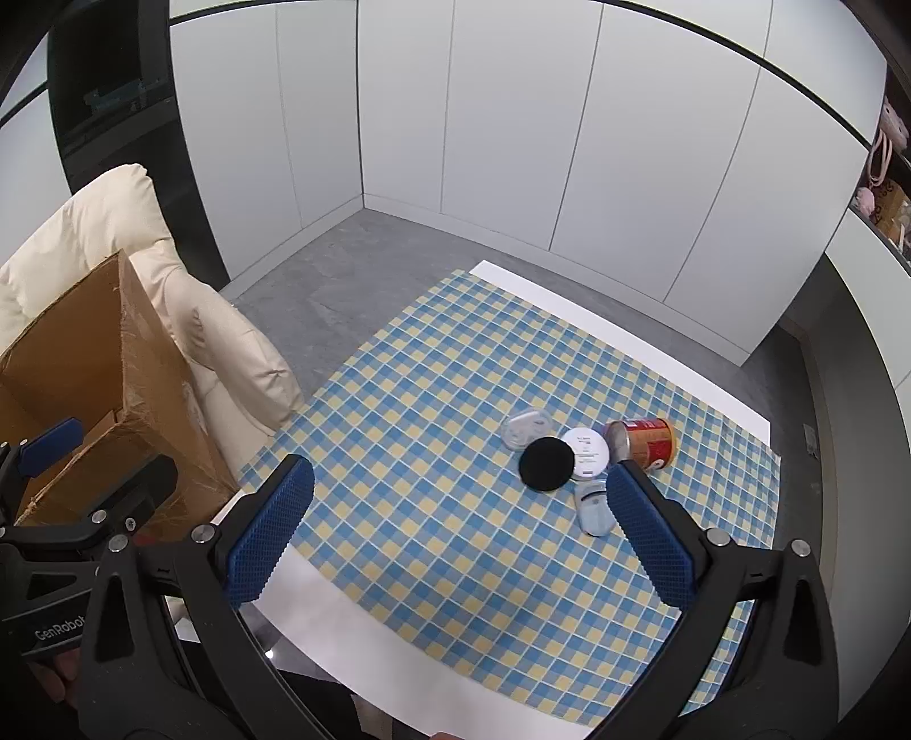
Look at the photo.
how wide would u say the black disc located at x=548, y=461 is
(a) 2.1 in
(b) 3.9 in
(a)
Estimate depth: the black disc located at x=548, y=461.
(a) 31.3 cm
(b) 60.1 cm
(a)
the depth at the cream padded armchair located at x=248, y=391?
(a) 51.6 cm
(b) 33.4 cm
(b)
